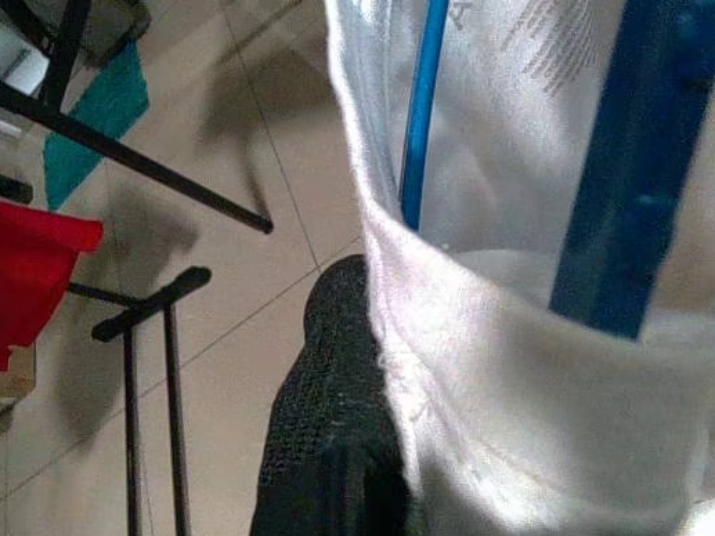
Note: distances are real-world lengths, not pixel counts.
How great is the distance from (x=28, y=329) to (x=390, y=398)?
107.8 centimetres

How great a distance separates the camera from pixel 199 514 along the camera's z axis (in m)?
1.015

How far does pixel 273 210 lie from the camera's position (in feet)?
3.577

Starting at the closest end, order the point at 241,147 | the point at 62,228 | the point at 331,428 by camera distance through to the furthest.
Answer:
1. the point at 331,428
2. the point at 62,228
3. the point at 241,147

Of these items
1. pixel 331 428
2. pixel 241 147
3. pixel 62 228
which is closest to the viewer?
pixel 331 428

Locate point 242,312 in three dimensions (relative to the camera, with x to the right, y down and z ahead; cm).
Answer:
(-21.8, 8.5, 107.1)

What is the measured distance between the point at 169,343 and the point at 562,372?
1164 millimetres

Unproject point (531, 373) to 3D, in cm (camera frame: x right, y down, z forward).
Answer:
(2.2, 1.4, 7.2)

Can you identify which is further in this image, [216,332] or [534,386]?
[216,332]

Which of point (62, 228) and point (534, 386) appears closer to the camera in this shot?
point (534, 386)

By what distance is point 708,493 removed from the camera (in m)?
0.642

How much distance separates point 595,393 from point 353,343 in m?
0.034

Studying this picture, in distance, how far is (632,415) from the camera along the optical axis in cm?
7.8

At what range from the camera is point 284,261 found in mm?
1043

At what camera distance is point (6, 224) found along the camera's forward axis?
0.854 m

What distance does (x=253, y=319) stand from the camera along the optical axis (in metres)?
1.050

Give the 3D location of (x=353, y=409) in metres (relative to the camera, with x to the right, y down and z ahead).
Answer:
(0.000, 0.016, 0.063)

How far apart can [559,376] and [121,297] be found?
1212 mm

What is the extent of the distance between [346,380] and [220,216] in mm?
1151

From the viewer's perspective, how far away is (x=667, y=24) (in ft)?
0.215

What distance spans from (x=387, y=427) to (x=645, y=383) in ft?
0.124

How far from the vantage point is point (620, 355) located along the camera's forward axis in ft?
0.240

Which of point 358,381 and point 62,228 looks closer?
point 358,381
